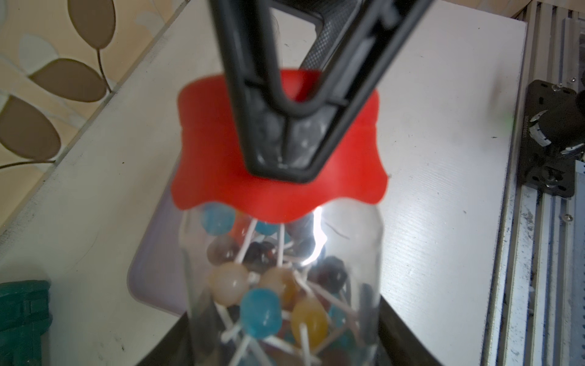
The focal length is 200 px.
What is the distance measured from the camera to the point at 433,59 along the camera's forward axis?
397 millimetres

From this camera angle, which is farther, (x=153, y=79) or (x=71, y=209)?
(x=153, y=79)

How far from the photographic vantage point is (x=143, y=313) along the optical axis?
285 mm

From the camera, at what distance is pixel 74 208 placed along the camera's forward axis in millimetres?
335

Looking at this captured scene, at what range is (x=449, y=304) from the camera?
276 mm

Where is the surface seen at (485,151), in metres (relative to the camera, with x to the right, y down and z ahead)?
(0.321, -0.048, 0.338)

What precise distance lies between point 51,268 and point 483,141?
712 mm

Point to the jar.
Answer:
(285, 269)

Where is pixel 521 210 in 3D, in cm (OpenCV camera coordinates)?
(34.5, 4.0, 30.7)

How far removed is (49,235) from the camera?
0.32 m

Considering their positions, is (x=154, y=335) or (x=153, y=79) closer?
(x=154, y=335)

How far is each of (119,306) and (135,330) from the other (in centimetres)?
4.0

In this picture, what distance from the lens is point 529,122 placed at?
343 millimetres

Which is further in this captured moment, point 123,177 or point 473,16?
point 473,16

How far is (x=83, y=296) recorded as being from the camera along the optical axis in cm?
29.4

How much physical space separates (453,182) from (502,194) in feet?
0.24

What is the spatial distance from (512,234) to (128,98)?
0.69 m

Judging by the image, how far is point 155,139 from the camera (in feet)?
1.20
